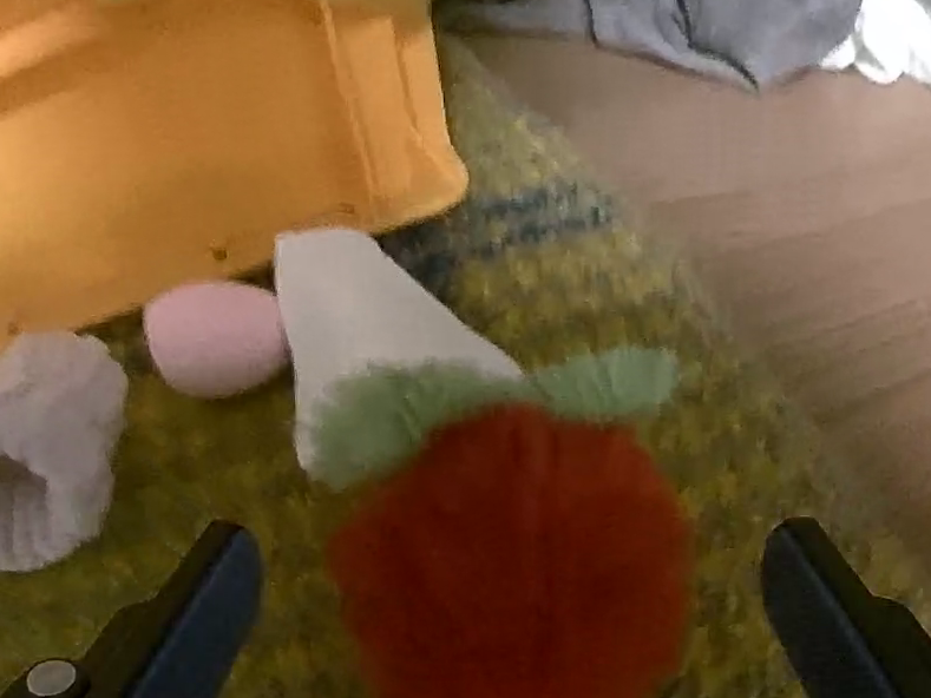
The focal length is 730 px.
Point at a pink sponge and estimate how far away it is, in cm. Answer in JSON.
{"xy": [218, 340], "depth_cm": 21.0}
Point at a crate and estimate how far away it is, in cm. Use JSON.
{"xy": [56, 153], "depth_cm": 21.0}
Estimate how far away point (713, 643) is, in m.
0.153
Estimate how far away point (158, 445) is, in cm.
21.3
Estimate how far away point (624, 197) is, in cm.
29.3
